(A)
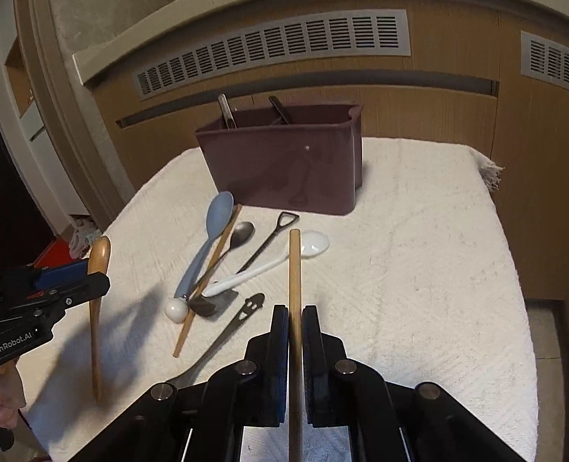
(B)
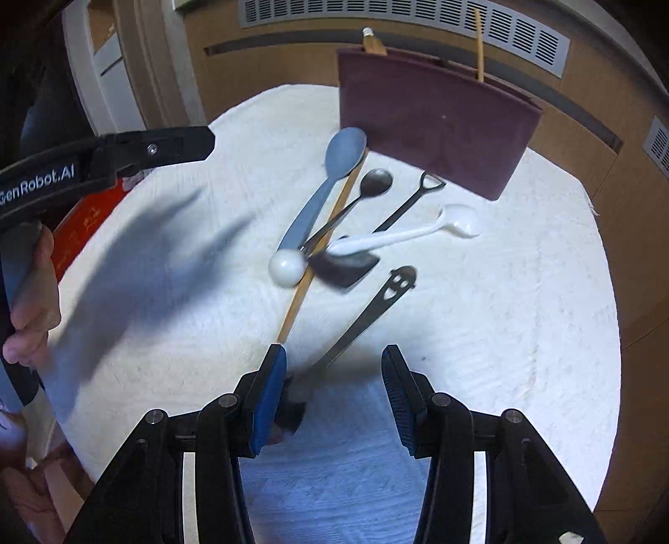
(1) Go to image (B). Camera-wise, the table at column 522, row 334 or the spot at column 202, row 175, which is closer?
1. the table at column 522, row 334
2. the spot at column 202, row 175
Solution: 1
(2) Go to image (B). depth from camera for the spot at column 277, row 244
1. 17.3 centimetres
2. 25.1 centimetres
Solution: 1
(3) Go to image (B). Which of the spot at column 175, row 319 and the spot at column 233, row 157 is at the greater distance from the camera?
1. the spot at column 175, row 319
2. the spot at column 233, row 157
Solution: 2
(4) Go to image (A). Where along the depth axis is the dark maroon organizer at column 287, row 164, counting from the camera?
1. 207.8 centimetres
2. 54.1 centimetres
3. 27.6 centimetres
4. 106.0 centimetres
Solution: 3
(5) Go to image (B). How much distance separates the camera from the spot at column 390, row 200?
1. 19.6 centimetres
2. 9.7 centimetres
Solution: 1
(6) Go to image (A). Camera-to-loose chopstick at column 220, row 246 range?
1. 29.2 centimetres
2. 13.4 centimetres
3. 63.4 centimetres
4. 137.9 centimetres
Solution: 1
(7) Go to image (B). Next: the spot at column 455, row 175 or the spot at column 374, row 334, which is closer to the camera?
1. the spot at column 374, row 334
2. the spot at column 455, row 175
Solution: 1
